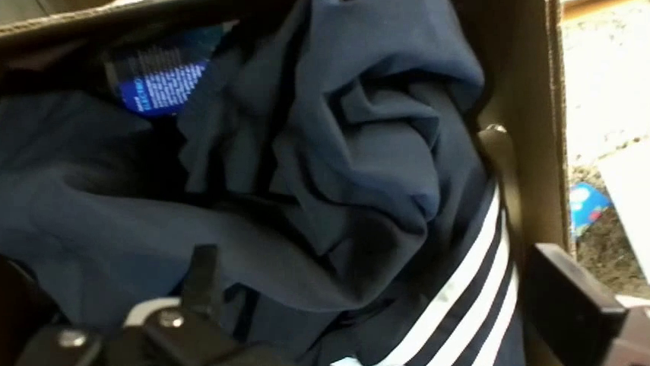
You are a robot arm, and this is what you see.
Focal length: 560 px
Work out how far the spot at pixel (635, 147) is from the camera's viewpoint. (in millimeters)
approximately 586 mm

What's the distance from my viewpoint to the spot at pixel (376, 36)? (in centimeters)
approximately 28.7 cm

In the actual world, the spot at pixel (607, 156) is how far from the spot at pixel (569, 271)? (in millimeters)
approximately 504 mm

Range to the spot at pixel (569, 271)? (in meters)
approximately 0.146 m

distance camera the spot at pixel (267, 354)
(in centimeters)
approximately 9.5 cm

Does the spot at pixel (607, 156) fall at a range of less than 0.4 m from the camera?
no

